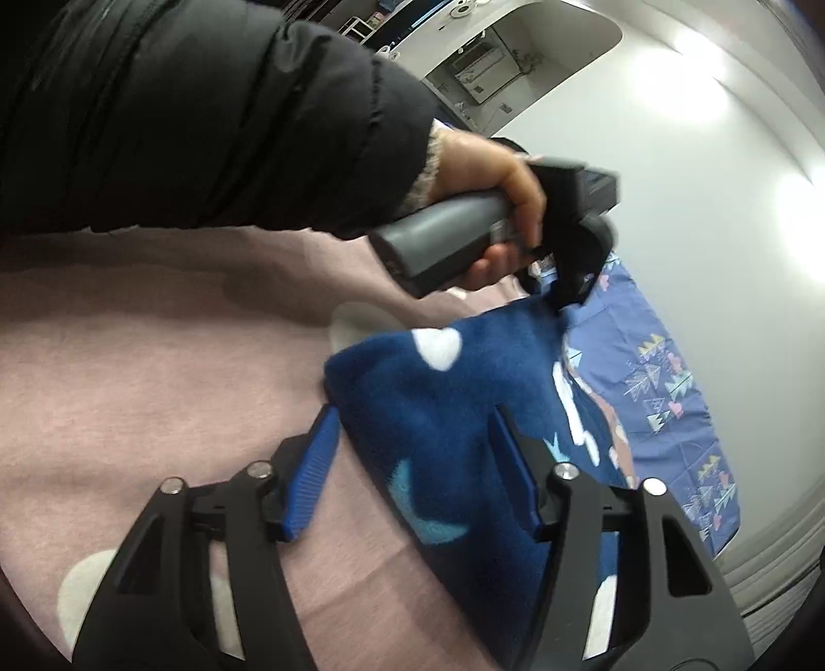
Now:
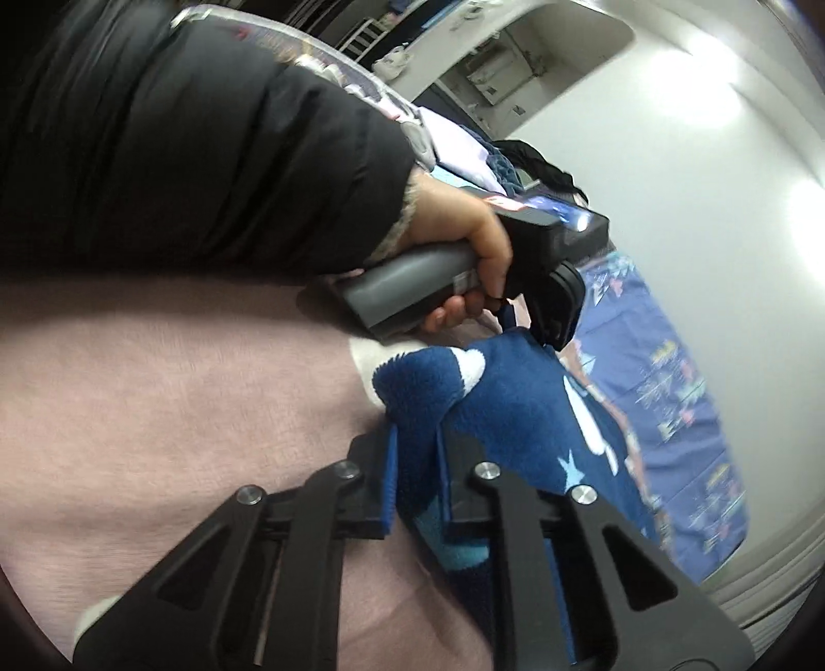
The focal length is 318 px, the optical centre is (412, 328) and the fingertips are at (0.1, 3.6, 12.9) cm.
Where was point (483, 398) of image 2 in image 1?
[469, 374]
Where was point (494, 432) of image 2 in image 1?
[481, 410]
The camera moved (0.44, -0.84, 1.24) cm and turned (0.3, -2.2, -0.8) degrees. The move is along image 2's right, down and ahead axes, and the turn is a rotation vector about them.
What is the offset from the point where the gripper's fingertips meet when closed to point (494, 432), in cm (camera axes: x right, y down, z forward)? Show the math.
In image 1: (481, 410)
Lens distortion: too large to triangulate
Depth ≈ 12.0 cm
Right of the camera ≈ 3.3 cm
Down from the camera ≈ 4.2 cm
Offset = (right, down, depth) − fingertips = (3.3, 4.2, 12.0) − (0.1, 3.6, 12.9) = (3.2, 0.6, -0.9) cm
Would the fingertips close on that exact spot? maybe
